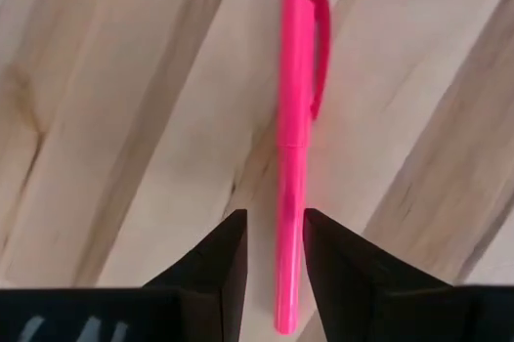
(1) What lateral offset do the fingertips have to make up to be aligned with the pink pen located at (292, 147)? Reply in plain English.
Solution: About 0.2 in to the right.
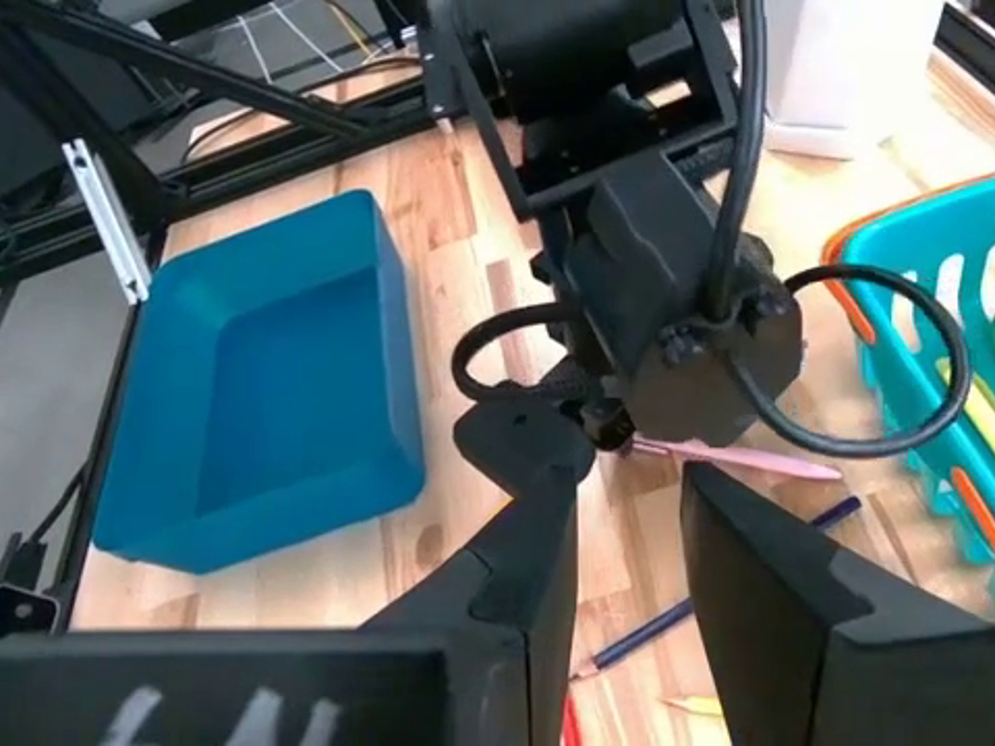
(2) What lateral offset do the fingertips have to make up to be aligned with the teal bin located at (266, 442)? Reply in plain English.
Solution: About 9.2 in to the left.
